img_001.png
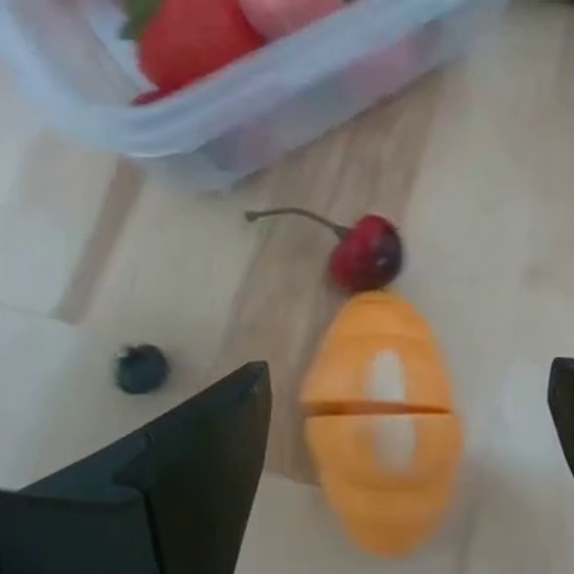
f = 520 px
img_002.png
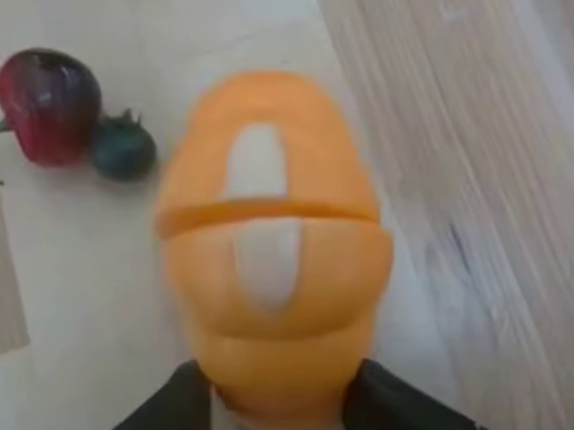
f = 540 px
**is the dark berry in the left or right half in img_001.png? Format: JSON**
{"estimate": "left"}

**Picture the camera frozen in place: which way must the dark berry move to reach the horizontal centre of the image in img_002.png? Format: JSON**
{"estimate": "right"}

